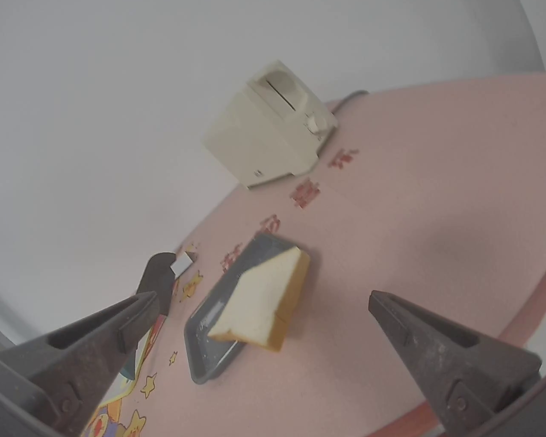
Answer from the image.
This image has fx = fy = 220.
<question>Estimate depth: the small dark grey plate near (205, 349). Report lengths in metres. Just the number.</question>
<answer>0.205</answer>
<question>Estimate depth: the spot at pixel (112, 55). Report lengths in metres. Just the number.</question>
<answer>0.417</answer>
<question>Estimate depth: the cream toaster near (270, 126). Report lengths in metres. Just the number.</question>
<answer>0.294</answer>
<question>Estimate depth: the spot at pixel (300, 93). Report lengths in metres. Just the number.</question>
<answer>0.326</answer>
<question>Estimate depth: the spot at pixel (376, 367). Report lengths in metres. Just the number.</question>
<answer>0.102</answer>
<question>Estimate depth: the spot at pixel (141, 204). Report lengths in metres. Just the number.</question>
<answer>0.595</answer>
